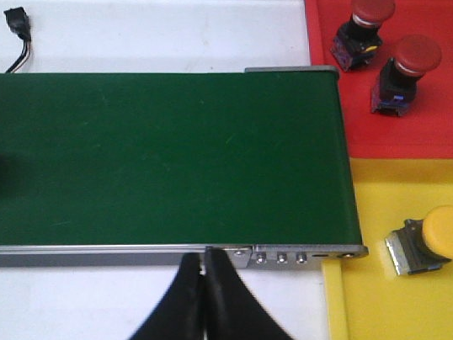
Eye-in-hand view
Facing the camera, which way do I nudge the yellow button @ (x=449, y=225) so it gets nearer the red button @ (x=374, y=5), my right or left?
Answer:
right
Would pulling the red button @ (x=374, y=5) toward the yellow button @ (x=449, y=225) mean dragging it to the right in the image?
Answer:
yes
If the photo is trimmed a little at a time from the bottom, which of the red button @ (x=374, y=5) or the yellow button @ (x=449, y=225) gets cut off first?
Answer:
the yellow button
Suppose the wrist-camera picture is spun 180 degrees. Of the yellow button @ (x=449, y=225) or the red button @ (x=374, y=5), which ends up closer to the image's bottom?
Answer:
the red button
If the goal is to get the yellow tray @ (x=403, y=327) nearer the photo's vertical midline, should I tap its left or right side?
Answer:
right
